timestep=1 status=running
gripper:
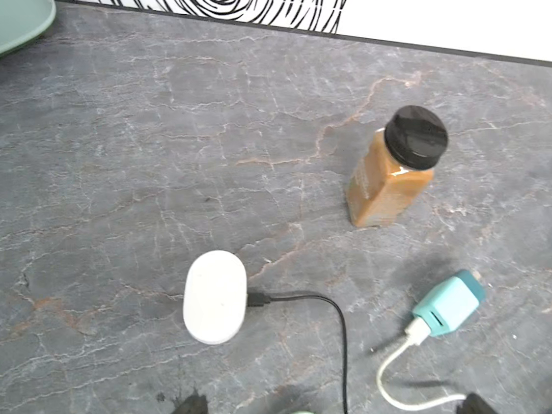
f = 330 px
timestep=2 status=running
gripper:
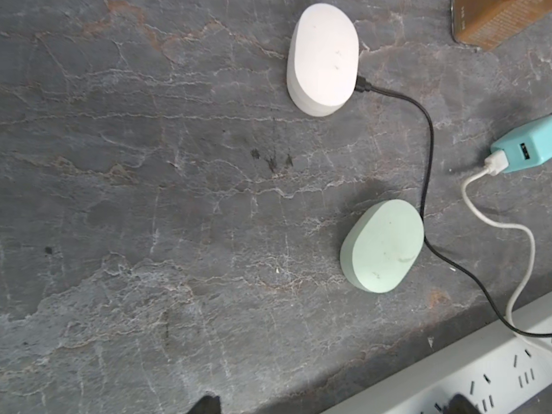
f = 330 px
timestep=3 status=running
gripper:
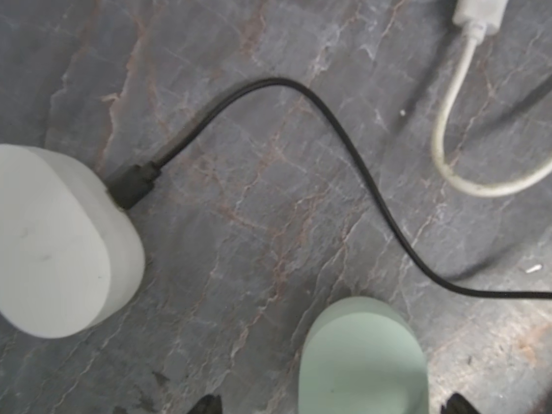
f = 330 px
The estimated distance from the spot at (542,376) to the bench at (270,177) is 4.9 inches.
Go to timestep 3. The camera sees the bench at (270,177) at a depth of 4.9 inches.
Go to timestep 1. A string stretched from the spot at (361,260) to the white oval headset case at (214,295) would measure 4.9 inches.
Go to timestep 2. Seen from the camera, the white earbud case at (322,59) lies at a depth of 7.6 inches.
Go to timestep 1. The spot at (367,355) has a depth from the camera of 9.7 inches.
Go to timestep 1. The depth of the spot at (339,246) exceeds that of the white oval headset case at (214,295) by 2.0 inches.
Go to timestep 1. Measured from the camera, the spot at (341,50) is 15.6 inches away.
